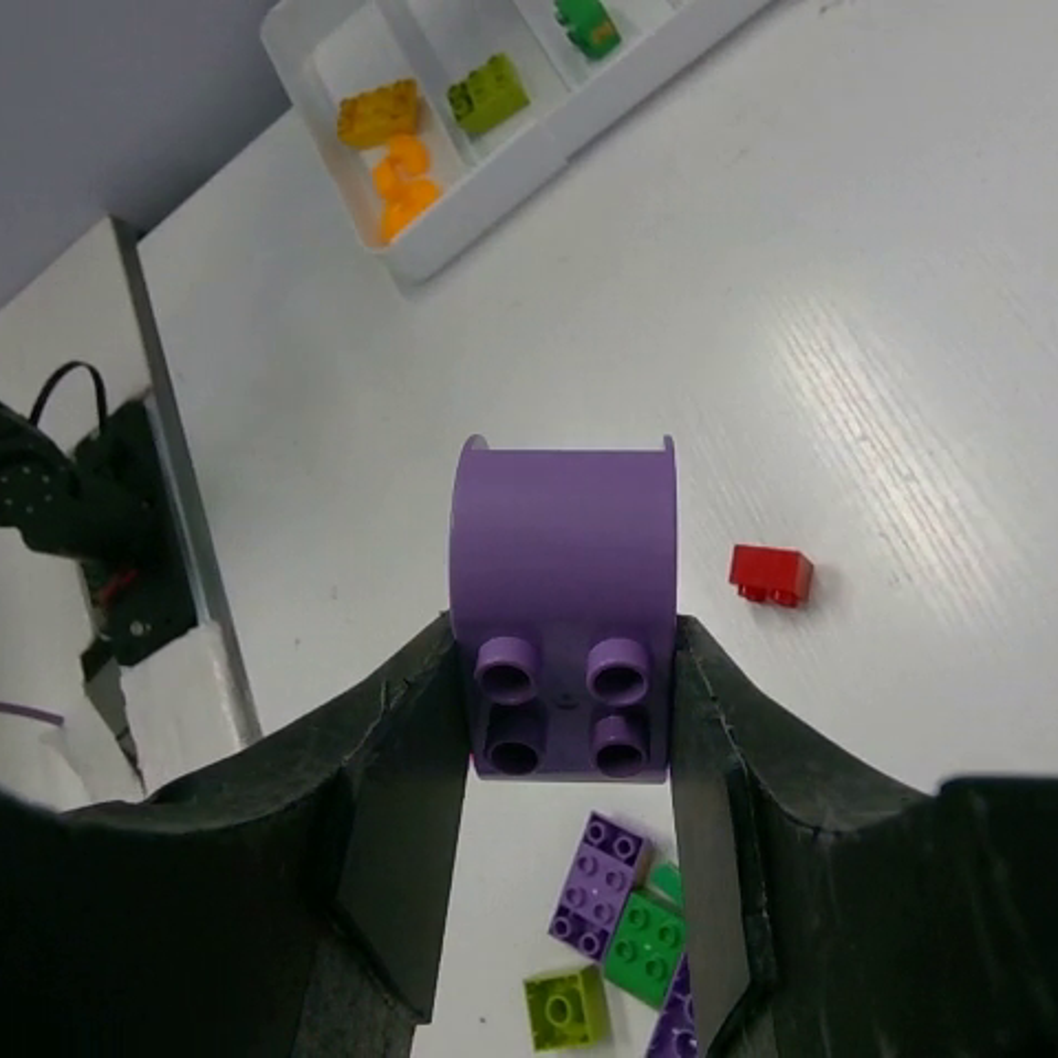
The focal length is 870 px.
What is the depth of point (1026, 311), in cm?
40.8
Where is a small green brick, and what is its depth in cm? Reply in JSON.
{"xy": [567, 1003], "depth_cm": 40.6}
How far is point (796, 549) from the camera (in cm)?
42.8
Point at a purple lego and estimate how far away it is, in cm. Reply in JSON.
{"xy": [563, 552], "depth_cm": 12.1}
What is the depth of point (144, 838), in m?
0.043
